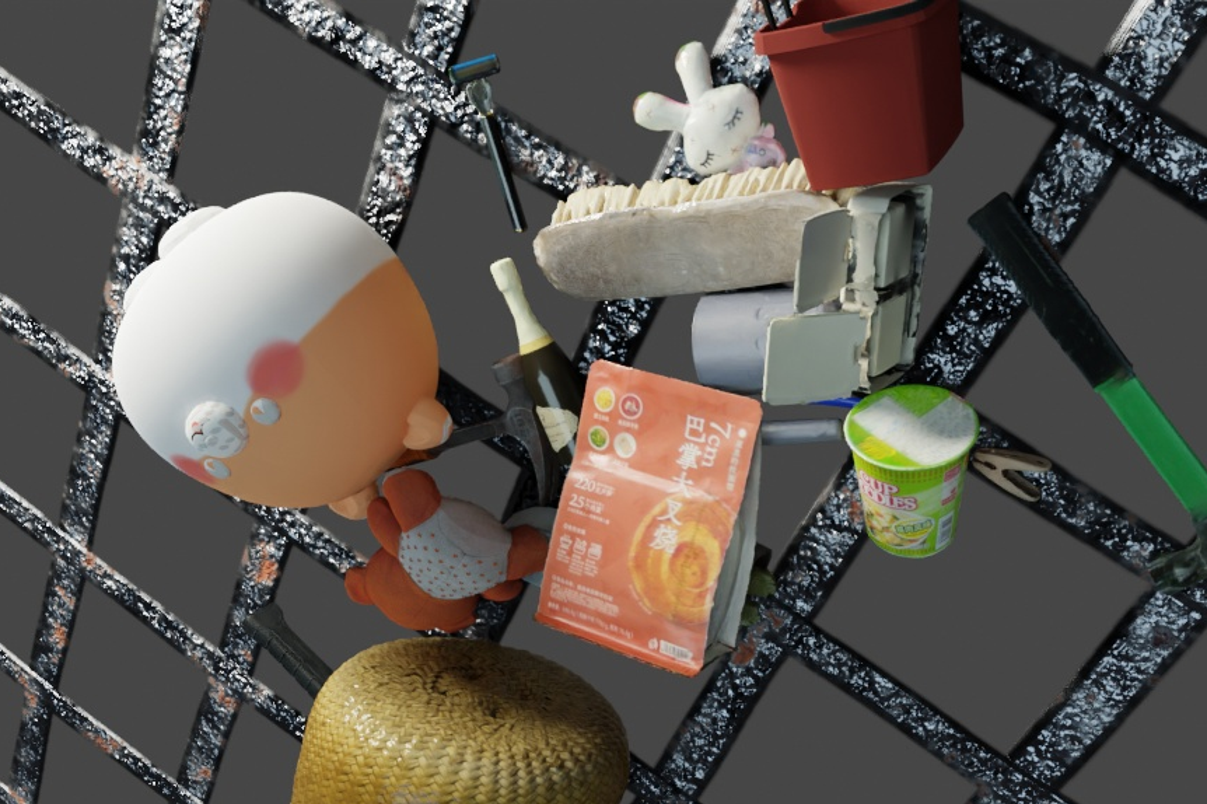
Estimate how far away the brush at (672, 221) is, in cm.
99.9
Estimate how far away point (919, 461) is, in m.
0.936
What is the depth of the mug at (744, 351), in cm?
100.5
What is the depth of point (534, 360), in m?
1.099
